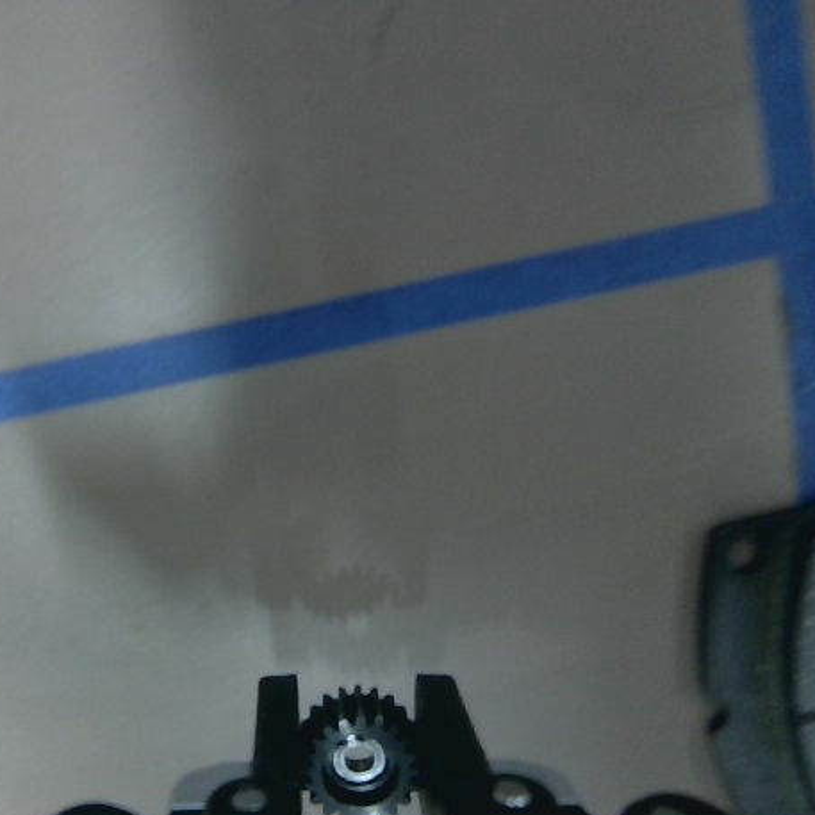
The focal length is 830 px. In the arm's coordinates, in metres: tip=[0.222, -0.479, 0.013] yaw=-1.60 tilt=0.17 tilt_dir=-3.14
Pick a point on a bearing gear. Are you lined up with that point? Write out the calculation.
Bearing gear: pixel (359, 762)
Going straight down, the gripper lands at: (355, 726)
Error right in the picture ≈ 0.000 m
Error up in the picture ≈ 0.000 m
Picture right, in the arm's axes = (cos(yaw), sin(yaw)) = (cos(-1.60), sin(-1.60)) = (-0.029, -1.000)
Picture up, in the arm's axes = (-sin(yaw), cos(yaw)) = (1.000, -0.029)
Move = error right × picture right + error up × picture up = 0.000 × (-0.029, -1.000) + 0.000 × (1.000, -0.029) = (0.000, 0.000) m
New position = tip + move = (0.222, -0.479) + (0.000, 0.000) = (0.222, -0.479) m
Length of the move = √(0.000² + 0.000²) = 0.000 m
Lined up (within 0.02 m)? 0.000 < 0.02, so yes
